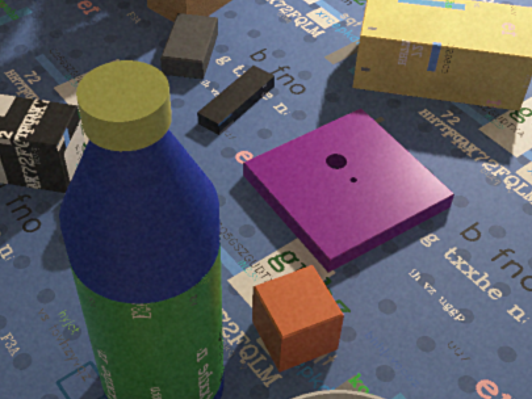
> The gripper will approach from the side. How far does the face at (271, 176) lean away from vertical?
approx. 90°
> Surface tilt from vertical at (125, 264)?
approx. 24°
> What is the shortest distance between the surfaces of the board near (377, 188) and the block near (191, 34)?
approx. 3.5 in
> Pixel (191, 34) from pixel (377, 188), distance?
approx. 7.2 in
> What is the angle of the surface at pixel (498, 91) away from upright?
approx. 0°
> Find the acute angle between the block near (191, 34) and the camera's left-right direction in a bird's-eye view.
approx. 81°
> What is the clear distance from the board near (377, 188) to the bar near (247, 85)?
approx. 1.5 in
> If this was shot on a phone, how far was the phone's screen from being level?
approx. 41°
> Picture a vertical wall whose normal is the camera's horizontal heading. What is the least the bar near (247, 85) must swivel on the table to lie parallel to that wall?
approx. 53°
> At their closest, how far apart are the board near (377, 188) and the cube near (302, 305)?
approx. 0.9 in
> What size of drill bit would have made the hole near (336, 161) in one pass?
approx. 0.5 in
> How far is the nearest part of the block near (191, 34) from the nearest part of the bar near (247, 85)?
approx. 1.0 in
